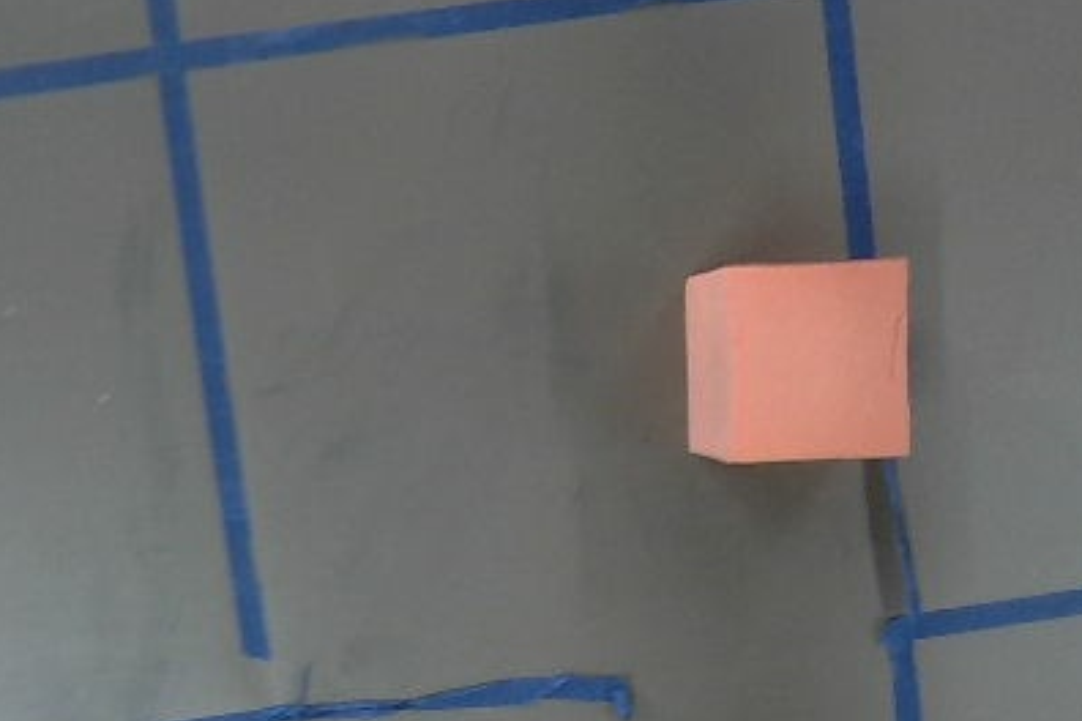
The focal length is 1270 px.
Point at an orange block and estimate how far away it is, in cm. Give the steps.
Position in the image: (796, 345)
Edge pixels: (690, 364), (906, 359)
Size in the image = sqrt((906 - 690)^2 + (364 - 359)^2) = 216 px
Real size: about 7.3 cm
Depth = focal length * real size / size in the image = 1270 * 7.3 / 216 = 42.9 cm
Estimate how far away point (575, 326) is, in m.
0.461
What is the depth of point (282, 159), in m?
0.450
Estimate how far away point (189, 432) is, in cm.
45.9
